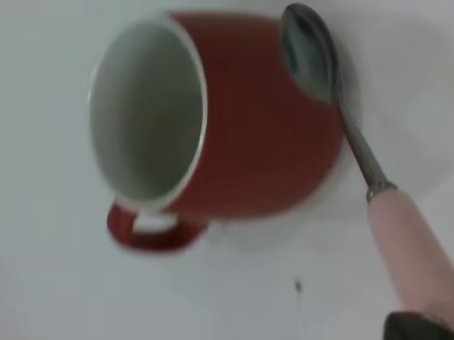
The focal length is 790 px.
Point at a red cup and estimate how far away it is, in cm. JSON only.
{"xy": [207, 134], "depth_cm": 29.4}
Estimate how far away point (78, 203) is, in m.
0.507
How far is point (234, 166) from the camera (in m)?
0.307
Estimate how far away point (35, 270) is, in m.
0.543
